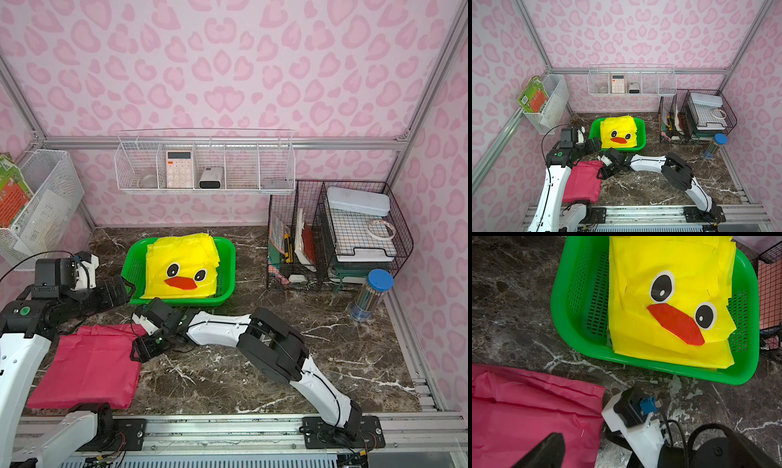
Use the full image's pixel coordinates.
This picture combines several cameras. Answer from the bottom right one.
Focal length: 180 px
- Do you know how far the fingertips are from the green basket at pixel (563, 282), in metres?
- 0.210 m.
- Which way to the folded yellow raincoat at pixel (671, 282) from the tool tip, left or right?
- Right.
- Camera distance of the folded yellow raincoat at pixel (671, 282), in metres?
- 0.319 m.
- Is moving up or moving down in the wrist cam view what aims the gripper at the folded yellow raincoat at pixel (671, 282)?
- Up.
